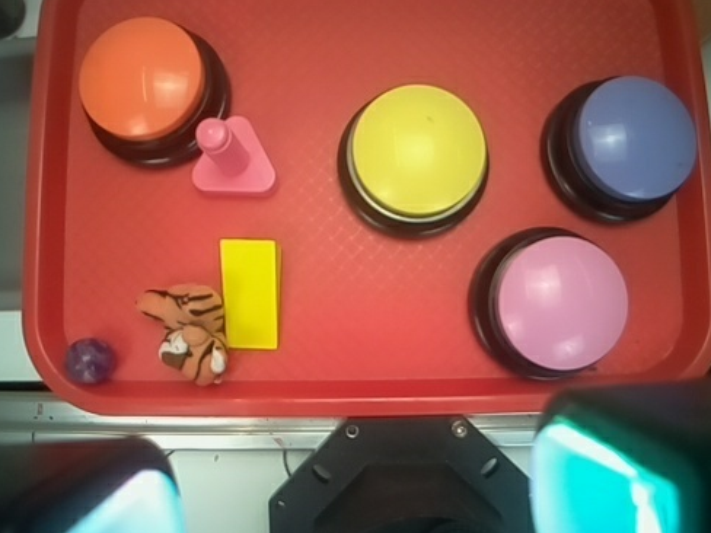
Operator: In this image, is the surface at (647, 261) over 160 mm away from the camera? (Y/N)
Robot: Y
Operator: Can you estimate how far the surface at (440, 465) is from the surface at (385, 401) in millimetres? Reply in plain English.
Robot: That's roughly 45 mm.
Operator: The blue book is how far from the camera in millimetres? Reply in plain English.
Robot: I don't see a blue book.
